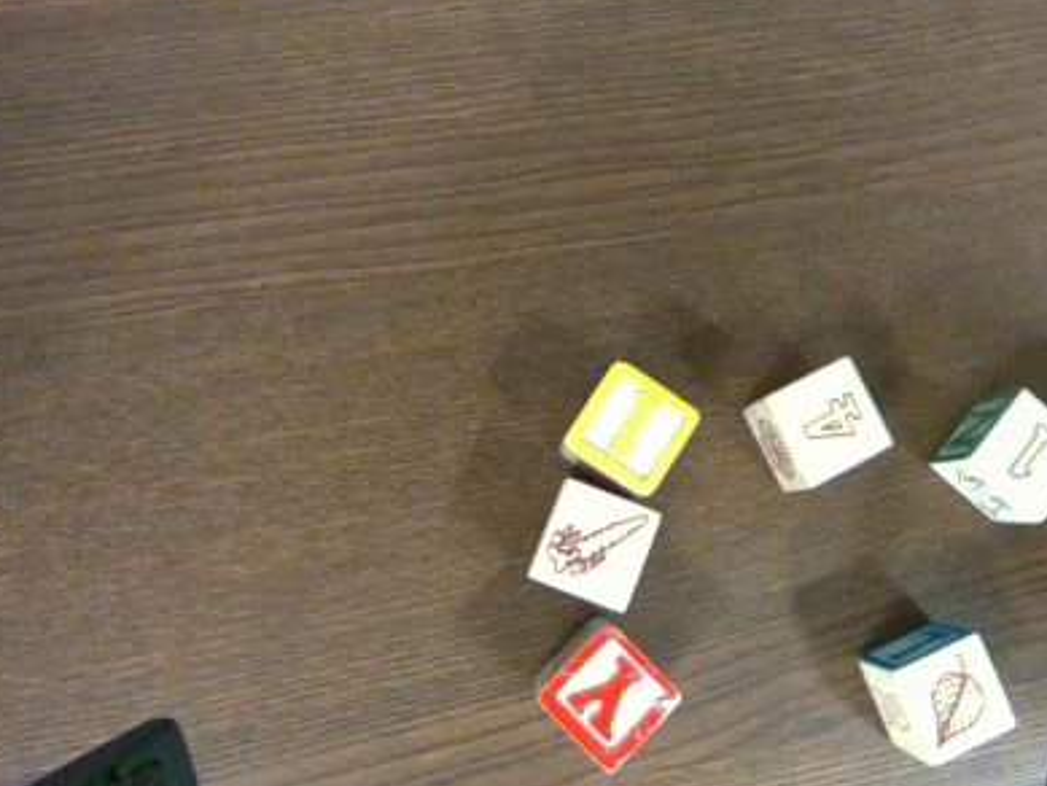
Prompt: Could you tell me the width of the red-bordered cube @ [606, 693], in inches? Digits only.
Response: 1.3

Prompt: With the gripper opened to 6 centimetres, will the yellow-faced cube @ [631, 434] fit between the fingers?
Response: yes

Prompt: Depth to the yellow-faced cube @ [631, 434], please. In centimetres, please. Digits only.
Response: 25.2

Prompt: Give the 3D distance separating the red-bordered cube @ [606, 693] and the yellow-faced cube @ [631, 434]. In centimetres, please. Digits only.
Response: 7.3

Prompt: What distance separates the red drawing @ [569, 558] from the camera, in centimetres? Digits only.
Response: 24.7

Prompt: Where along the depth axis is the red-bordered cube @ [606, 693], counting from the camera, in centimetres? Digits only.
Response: 24.5

